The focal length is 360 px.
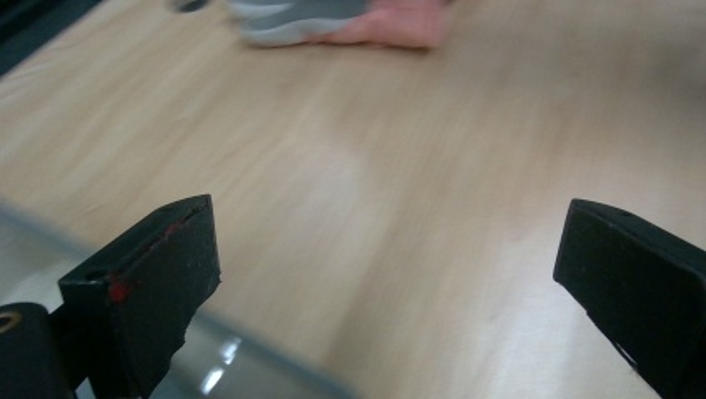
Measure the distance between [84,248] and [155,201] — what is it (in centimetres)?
5.6

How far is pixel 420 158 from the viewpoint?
28.0 cm

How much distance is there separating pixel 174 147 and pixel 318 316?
18.4 cm

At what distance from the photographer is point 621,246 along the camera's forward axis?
71 millimetres

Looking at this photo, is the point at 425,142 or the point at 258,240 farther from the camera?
the point at 425,142

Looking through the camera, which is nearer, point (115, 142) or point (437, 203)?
point (437, 203)

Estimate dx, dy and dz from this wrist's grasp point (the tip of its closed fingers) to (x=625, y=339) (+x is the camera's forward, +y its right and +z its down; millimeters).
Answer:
(-42, 45, 20)

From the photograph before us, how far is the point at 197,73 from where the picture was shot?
0.34 meters

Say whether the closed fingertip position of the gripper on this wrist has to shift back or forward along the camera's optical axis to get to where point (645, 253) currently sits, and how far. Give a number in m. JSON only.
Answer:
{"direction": "back", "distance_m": 0.048}

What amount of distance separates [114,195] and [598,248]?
308mm

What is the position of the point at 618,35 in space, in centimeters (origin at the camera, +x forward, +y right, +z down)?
(34.0, 25.2, -15.6)

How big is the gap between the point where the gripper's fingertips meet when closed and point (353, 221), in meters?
0.14

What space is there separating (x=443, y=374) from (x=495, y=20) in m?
0.33

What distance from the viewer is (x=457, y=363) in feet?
0.69

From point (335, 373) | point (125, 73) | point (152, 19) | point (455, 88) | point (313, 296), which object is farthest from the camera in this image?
point (152, 19)

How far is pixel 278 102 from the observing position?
314 millimetres

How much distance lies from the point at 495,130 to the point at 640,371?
24.7cm

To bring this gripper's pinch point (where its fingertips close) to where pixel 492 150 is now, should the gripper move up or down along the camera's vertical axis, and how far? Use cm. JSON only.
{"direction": "up", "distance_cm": 4.6}

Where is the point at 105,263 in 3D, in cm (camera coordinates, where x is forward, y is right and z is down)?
(6.0, -4.2, 1.1)

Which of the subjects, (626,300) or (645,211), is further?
(645,211)

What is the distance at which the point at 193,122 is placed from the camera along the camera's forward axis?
30.7 cm

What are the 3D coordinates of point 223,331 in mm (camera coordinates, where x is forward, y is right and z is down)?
(223, -80, 82)

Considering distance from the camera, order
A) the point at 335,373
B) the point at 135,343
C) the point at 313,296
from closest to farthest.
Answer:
the point at 135,343 < the point at 335,373 < the point at 313,296

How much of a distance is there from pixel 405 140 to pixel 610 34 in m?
0.24

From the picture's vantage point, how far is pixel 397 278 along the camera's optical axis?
23.6cm

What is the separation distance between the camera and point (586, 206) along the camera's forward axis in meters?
0.08

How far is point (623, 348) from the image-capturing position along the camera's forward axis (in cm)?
7.2
